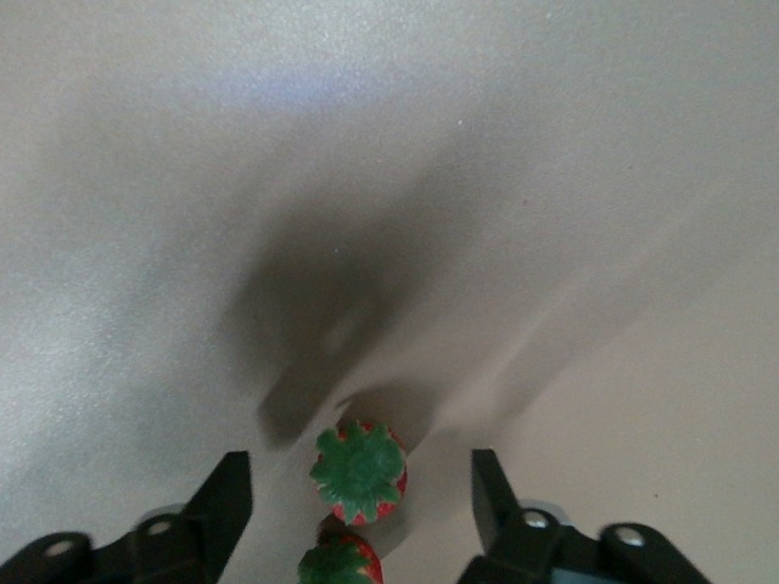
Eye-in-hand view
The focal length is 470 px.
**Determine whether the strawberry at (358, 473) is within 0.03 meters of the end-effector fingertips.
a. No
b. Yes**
b.

